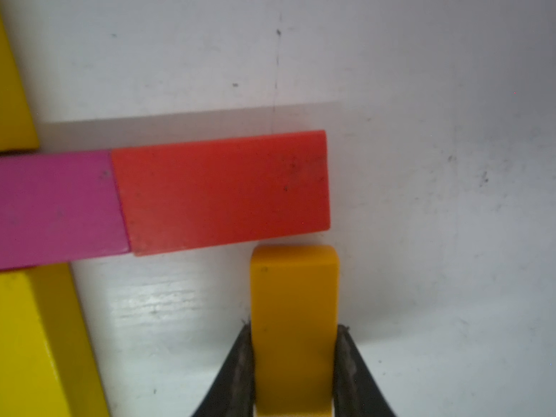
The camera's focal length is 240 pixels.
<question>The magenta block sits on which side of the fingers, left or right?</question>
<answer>left</answer>
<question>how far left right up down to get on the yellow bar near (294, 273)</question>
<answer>0.3 centimetres left and 3.6 centimetres up</answer>
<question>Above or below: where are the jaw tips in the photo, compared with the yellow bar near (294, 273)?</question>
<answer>below</answer>
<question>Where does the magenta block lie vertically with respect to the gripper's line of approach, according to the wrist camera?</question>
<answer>6.0 centimetres up</answer>
